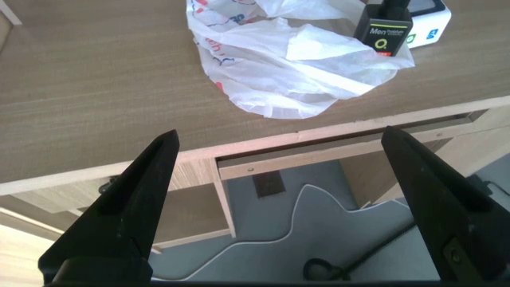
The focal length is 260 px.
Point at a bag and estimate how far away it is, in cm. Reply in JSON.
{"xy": [315, 68], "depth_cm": 34.7}
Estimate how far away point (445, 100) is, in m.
0.402
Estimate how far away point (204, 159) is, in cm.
35.7
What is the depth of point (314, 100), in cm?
35.9
